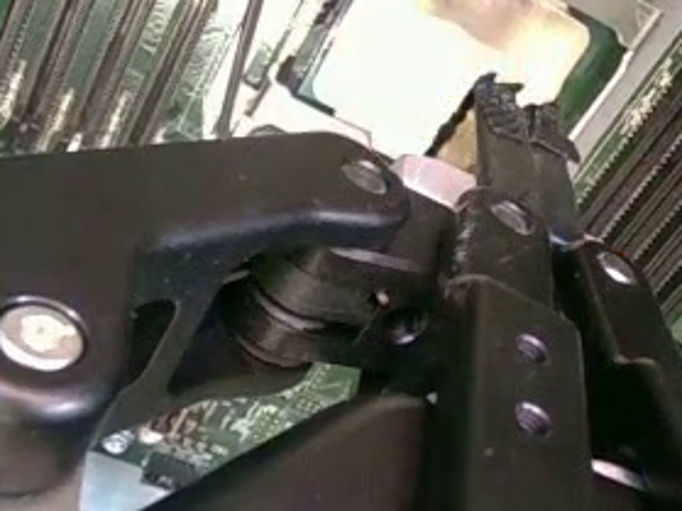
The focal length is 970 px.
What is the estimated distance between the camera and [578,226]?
0.136m

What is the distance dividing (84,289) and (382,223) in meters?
0.040

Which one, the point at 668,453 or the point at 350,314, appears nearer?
the point at 668,453

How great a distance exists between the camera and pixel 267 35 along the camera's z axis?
186mm

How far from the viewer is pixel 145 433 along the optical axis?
0.837 feet

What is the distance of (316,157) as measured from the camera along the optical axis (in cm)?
11.2

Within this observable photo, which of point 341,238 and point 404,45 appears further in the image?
point 404,45

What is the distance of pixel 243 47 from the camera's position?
189 mm

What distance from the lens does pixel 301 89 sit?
0.189 metres

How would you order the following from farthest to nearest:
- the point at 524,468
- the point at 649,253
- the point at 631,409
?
1. the point at 649,253
2. the point at 631,409
3. the point at 524,468

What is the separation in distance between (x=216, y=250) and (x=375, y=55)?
98 mm

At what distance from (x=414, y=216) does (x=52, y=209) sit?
0.050 metres

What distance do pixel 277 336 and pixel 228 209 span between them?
0.019 metres

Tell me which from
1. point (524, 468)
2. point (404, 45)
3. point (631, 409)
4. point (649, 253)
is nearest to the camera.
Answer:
point (524, 468)

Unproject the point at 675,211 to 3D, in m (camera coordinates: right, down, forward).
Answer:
(0.074, -0.010, 0.208)

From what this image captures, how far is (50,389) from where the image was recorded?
69 mm

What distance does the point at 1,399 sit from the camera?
67 mm

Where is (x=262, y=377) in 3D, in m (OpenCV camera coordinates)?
(-0.008, 0.013, 0.109)

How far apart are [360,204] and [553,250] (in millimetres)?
34

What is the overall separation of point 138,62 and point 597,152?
95 mm

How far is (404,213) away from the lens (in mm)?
113

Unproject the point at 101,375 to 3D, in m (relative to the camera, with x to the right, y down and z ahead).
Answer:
(-0.017, 0.009, 0.072)

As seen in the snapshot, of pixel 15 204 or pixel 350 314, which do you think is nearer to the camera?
pixel 15 204
